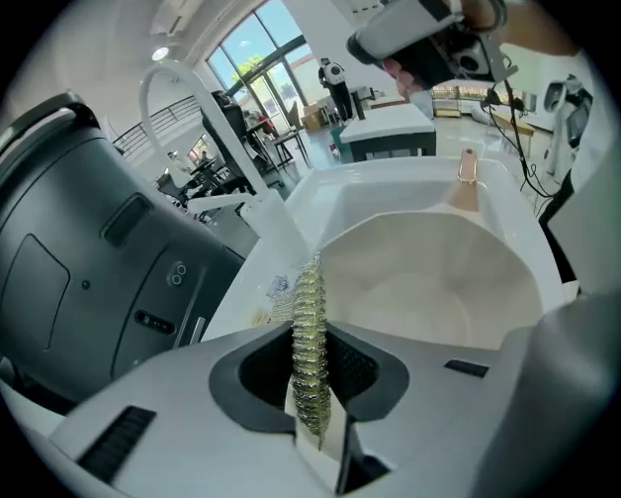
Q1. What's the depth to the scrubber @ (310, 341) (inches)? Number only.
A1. 4

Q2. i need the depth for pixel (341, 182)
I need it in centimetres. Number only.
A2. 33

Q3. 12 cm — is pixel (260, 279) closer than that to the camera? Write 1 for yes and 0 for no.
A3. 0

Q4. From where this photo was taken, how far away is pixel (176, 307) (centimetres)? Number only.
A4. 24

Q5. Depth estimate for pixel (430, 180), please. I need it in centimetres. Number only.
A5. 23

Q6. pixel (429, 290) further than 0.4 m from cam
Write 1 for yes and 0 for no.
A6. 0

